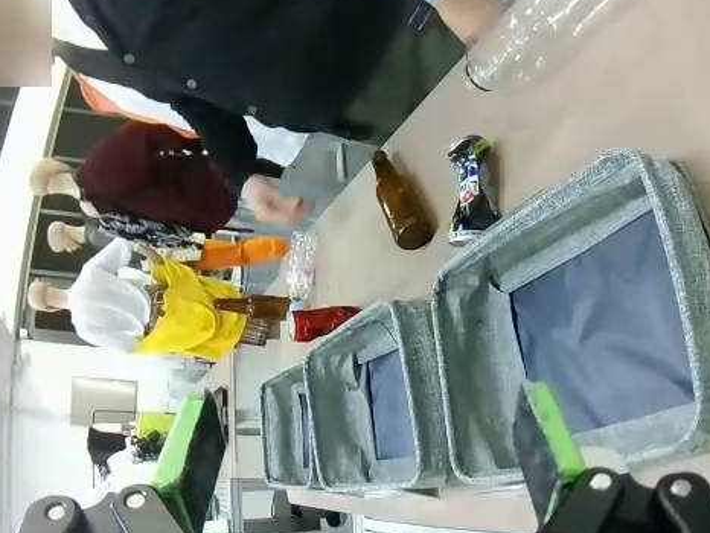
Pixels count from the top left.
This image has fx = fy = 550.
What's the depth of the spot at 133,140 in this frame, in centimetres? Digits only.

206.5

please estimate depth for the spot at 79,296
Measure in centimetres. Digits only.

241.3

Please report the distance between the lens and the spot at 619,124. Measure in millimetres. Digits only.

458

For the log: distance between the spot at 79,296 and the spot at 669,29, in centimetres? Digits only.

259.5

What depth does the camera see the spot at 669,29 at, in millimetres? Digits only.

401

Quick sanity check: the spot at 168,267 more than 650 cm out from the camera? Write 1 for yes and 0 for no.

0

